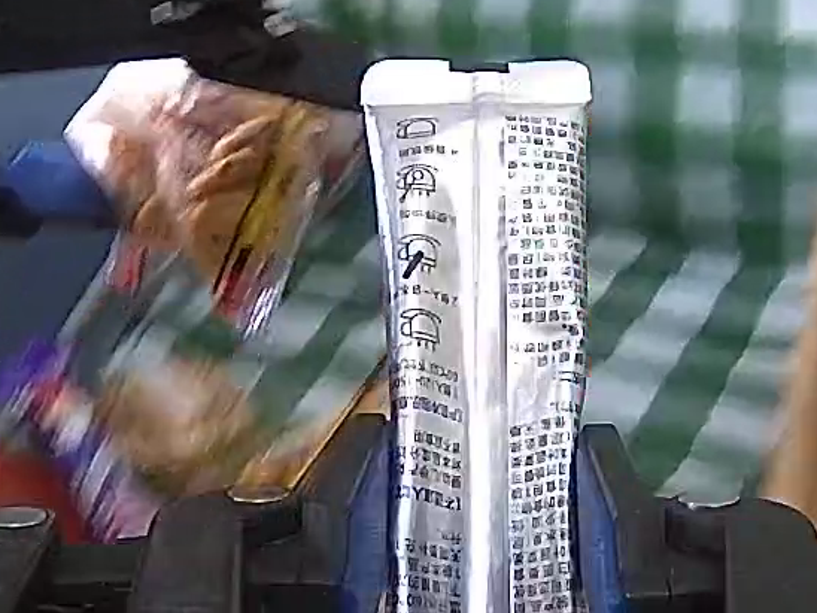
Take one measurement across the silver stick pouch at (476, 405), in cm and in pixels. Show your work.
Actual span ≈ 2.1 cm
Opposite edges: (391, 407), (580, 403)
Span in the image = √((580 − 391)² + (407 − 403)²) = 189 px
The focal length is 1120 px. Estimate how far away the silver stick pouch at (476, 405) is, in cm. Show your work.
Depth = focal length × actual span ÷ span in the image = 1120 × 2.1 ÷ 189 = 12.4 cm
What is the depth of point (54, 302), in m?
0.514
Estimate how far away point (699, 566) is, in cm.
9.3
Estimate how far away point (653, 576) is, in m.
0.092
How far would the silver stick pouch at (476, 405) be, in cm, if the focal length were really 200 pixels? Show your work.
Depth = focal length × actual span ÷ span in the image = 200 × 2.1 ÷ 189 = 2.2 cm
